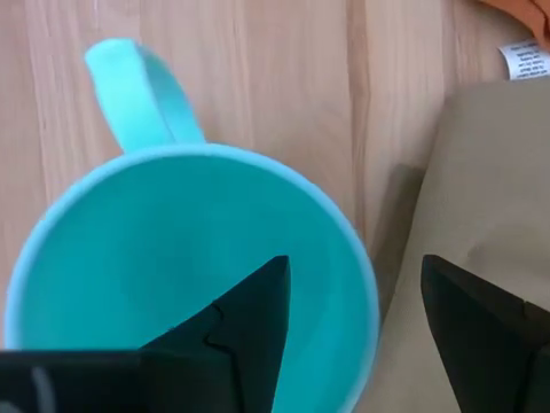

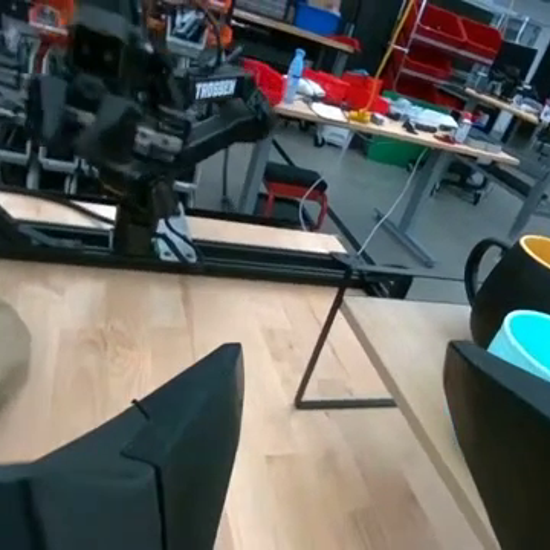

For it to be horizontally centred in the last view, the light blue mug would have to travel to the left.
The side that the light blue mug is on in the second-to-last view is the left.
